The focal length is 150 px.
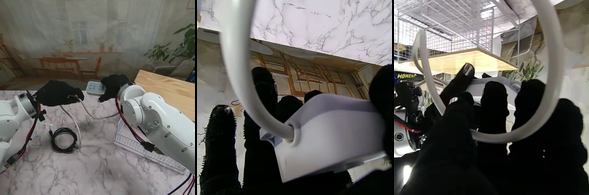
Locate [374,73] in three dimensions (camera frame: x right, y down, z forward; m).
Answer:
(0.625, -0.187, 1.146)

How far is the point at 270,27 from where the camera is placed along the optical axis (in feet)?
1.28

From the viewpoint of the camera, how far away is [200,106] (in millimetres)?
521

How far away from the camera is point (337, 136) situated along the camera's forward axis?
0.217 ft

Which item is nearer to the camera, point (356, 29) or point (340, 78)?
point (356, 29)

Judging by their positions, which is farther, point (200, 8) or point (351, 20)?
point (351, 20)

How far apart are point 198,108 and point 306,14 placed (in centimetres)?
46.0

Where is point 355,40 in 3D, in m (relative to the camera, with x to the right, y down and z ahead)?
(0.189, -0.176, 0.454)

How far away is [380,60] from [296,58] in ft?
1.42

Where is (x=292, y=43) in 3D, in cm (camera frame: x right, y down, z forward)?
(-0.7, -16.7, 46.3)

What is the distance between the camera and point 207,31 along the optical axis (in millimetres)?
666

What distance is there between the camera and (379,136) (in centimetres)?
6.5

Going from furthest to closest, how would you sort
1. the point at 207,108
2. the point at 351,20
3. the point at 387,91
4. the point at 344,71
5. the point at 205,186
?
the point at 344,71 > the point at 207,108 > the point at 351,20 > the point at 205,186 > the point at 387,91

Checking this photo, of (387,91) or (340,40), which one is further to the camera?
(340,40)

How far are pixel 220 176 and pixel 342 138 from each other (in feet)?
0.28

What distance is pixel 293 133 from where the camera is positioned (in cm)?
8.2

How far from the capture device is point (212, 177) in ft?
0.32

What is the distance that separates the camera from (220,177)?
0.10 metres

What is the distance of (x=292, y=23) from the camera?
37.9cm

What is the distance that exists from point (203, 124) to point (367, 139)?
555mm

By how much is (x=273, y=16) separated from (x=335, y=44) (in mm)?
217

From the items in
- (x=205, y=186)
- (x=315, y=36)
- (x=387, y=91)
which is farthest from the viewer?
(x=315, y=36)

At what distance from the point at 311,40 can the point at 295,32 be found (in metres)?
0.06
